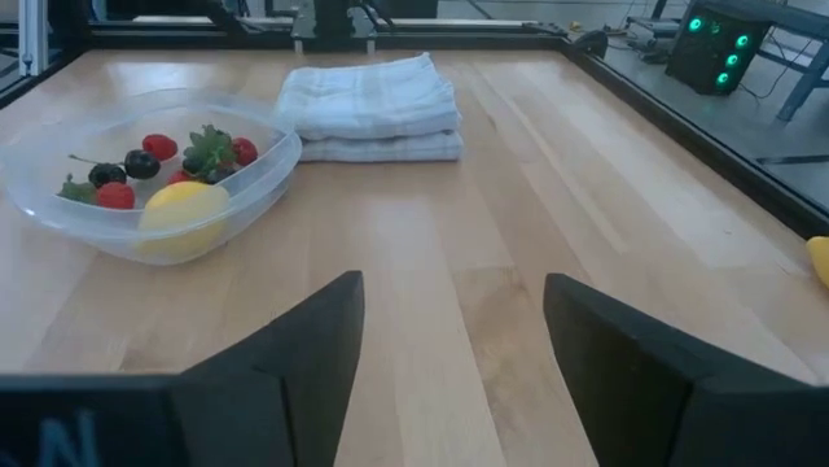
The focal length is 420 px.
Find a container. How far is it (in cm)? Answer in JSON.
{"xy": [148, 175], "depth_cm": 33.3}
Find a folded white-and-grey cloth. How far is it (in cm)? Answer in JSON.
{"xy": [373, 107], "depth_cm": 38.1}
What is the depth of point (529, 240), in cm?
31.0
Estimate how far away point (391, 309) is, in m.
0.26
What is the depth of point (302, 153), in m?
0.37
